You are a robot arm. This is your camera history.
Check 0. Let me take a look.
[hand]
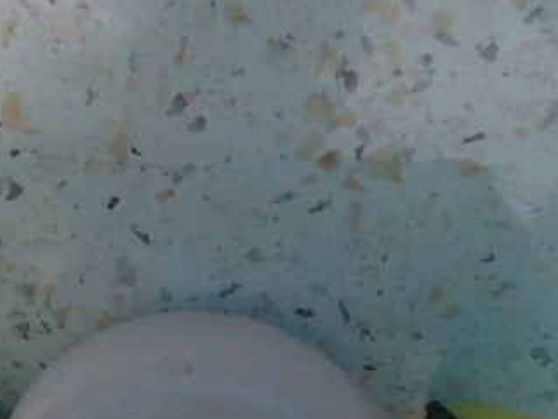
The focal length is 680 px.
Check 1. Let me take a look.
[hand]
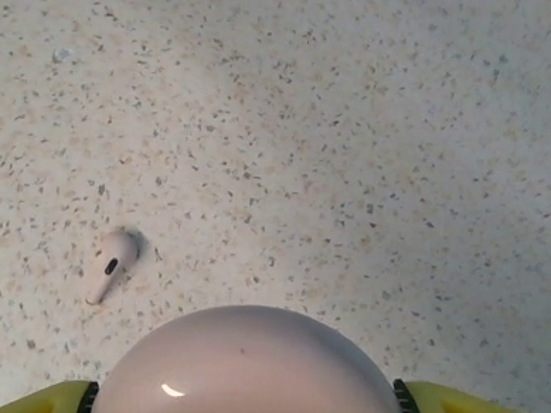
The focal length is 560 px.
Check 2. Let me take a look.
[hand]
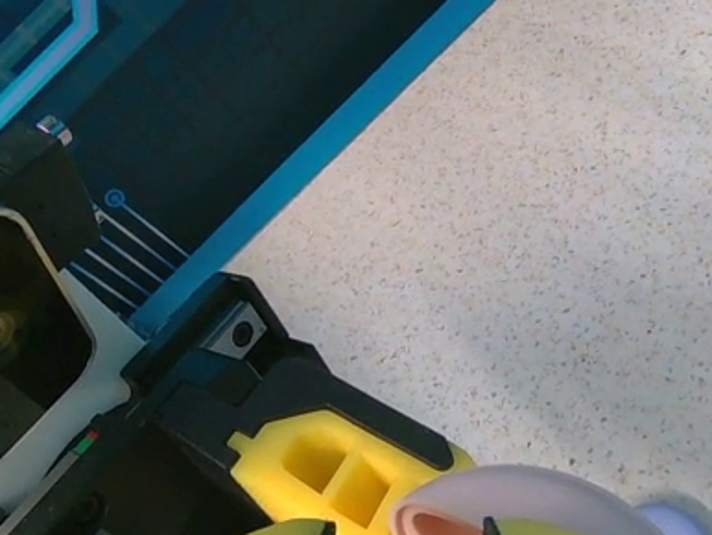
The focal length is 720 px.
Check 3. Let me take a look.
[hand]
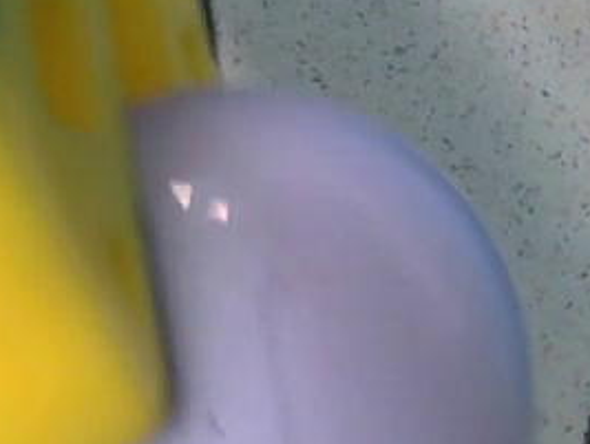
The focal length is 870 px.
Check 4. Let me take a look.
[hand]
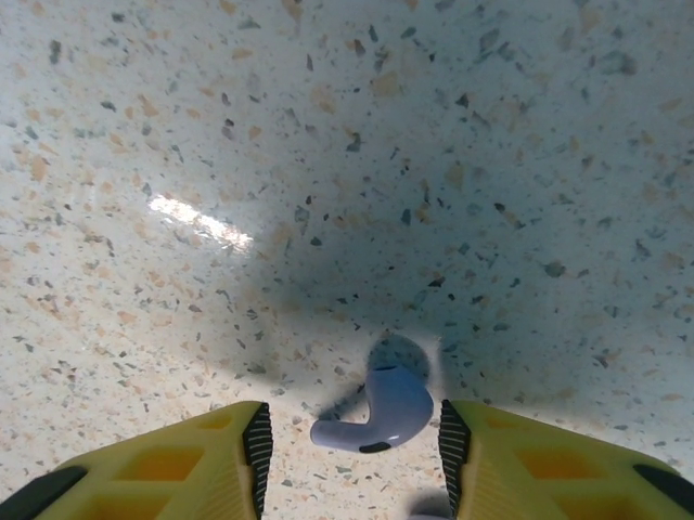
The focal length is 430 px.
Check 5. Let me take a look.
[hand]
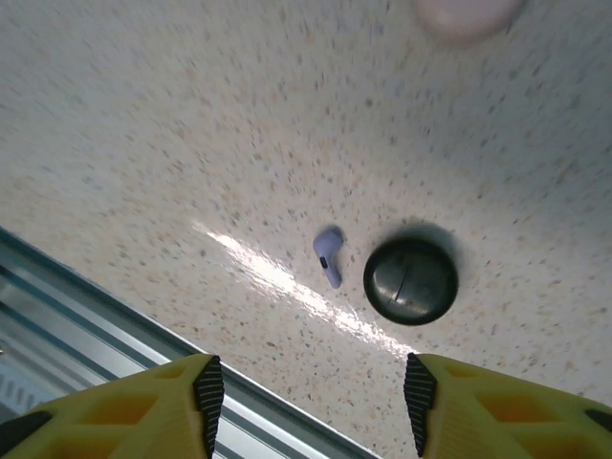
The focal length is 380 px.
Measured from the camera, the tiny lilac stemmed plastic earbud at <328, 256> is 21.2 centimeters away.
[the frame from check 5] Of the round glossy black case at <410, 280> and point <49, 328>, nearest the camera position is the round glossy black case at <410, 280>.
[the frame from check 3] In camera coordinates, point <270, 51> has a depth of 34.3 centimeters.
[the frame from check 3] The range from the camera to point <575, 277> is 33.7 centimeters.
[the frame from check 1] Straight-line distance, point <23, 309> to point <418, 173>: 19.0 centimeters.
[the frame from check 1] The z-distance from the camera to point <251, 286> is 24.6 centimeters.
